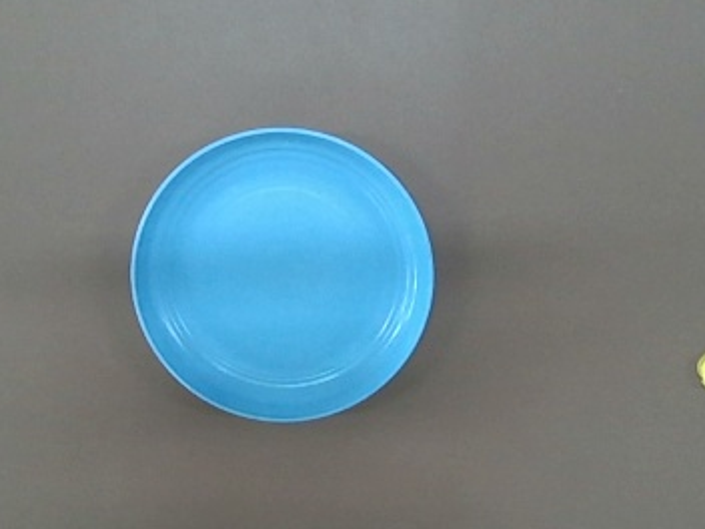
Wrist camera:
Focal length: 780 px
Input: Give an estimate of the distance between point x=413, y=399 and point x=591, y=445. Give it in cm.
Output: 13.5 centimetres
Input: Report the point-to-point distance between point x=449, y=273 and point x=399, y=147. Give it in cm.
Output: 9.2 centimetres
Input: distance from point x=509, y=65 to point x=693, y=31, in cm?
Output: 11.6 centimetres
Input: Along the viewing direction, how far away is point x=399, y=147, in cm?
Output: 51.5 centimetres
